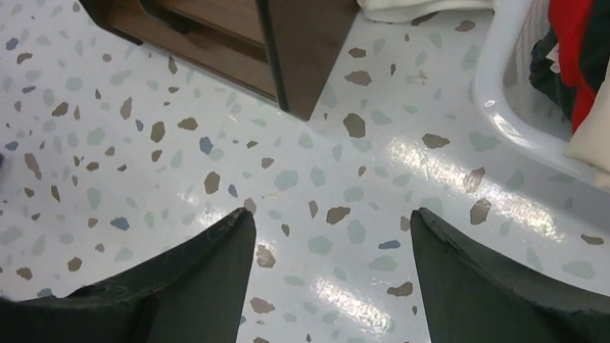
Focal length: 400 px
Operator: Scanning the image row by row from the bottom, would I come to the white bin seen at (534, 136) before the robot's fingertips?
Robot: nope
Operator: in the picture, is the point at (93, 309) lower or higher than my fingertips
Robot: lower
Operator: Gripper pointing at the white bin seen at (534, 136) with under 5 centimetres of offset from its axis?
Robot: nope
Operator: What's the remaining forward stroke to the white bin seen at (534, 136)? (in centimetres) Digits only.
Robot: 5.1
